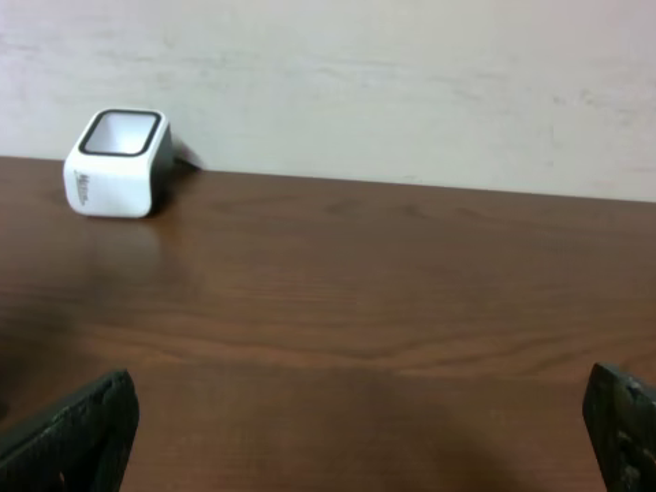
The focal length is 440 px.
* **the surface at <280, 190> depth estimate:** 563 mm
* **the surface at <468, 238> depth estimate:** 483 mm
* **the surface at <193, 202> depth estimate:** 526 mm
